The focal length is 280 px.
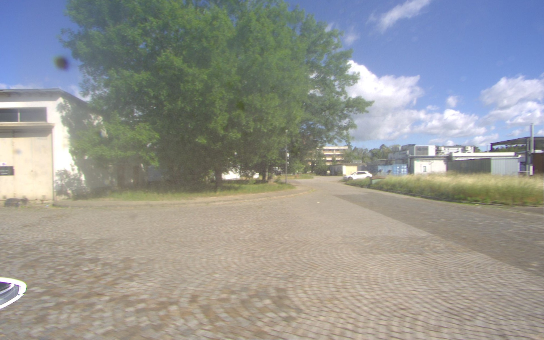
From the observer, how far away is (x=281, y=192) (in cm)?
2130

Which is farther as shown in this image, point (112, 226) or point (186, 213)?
point (186, 213)

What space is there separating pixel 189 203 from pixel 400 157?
4759cm

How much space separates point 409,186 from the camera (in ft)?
71.7

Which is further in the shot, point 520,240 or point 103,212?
point 103,212

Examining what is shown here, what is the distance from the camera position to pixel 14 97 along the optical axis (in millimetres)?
14833

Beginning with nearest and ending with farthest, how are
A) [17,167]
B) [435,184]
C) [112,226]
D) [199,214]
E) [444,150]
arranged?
[112,226] → [199,214] → [17,167] → [435,184] → [444,150]

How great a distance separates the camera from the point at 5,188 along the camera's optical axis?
15011mm

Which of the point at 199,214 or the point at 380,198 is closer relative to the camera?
the point at 199,214

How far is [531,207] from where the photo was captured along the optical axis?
41.0 feet

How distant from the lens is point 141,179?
76.5ft

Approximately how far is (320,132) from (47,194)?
22.1 meters

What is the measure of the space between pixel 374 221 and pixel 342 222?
1.09 meters

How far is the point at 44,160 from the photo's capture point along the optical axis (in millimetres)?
14998

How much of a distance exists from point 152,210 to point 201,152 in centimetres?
871

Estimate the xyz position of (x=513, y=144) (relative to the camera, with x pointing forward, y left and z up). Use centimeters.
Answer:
(5277, -4569, 555)

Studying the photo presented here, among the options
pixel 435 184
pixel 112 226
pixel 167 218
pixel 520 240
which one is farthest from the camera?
pixel 435 184

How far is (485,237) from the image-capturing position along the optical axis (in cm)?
650

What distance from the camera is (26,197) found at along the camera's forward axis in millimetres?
14989

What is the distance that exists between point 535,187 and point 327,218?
39.3 ft

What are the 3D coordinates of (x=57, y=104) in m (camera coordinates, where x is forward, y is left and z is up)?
(14.80, 11.42, 3.64)

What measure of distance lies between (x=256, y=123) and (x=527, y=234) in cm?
1154

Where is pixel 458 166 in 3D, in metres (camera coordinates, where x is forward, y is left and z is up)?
(27.30, -18.21, 0.82)
